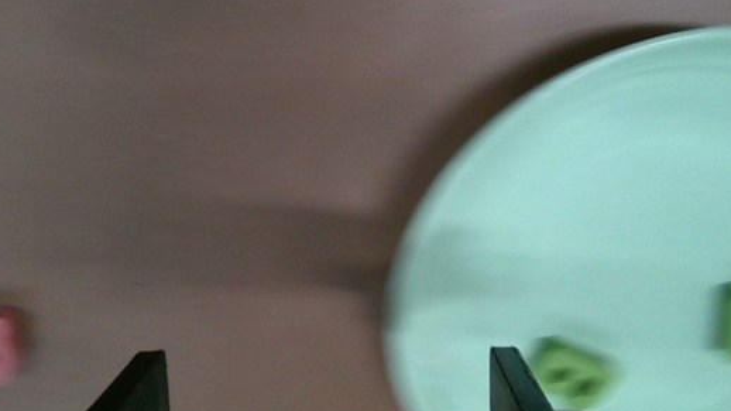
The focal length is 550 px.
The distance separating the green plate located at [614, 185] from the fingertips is 11 cm.
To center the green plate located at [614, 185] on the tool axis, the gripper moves 10 cm right and 5 cm up.
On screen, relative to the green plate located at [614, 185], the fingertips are lower.
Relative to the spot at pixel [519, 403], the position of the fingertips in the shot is higher.
